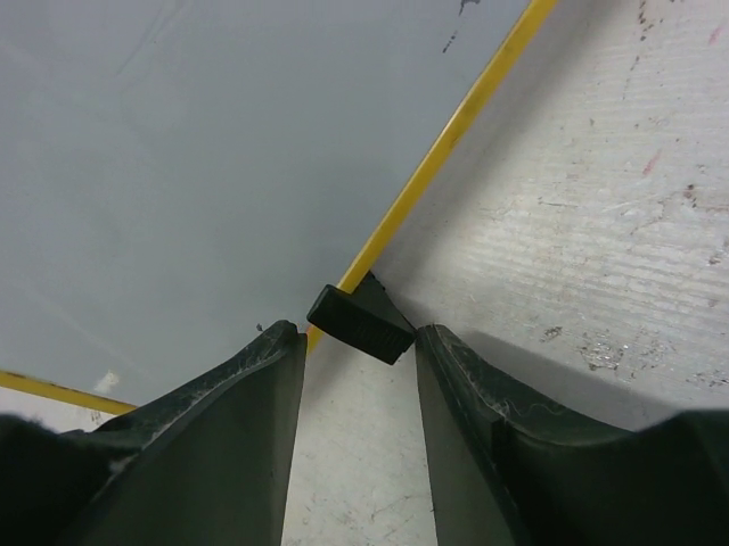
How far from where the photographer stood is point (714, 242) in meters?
0.11

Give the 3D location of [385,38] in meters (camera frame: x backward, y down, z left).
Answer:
(-0.117, -0.056, -0.005)

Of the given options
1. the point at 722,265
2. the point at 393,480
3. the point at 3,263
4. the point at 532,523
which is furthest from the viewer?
the point at 393,480

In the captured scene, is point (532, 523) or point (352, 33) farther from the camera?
point (352, 33)

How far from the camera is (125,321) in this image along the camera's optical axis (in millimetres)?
150

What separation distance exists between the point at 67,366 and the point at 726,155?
0.636ft

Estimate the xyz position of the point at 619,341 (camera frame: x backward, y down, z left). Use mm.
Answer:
(-124, 17, -64)

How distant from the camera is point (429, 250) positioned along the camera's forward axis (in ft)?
0.55

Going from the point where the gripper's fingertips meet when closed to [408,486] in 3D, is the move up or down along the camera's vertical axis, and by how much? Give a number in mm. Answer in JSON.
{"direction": "down", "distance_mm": 53}

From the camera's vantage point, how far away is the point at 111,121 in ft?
0.38

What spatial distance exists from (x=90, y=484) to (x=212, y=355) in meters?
0.12

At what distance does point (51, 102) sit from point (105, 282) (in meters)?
0.05

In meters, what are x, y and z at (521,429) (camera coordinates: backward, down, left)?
(-0.068, 0.022, -0.022)

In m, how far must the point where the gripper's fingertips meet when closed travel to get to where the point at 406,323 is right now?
0.02

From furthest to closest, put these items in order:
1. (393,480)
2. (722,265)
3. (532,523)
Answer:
(393,480)
(722,265)
(532,523)

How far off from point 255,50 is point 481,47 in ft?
0.18

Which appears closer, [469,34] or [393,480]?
[469,34]

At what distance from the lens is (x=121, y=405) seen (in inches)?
6.73

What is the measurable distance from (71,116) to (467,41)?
9.5 cm

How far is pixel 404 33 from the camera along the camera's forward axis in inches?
4.61

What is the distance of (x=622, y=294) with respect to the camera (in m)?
0.12

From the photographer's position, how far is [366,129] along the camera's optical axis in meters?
0.13

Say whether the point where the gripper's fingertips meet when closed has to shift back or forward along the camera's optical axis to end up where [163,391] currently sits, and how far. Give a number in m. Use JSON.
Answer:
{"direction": "forward", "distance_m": 0.020}

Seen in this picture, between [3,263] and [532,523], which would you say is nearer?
[532,523]

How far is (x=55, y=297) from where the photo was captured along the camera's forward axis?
143mm

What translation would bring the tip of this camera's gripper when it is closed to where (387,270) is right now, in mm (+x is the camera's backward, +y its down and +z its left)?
(-29, -19, -10)

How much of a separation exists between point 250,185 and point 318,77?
0.107ft
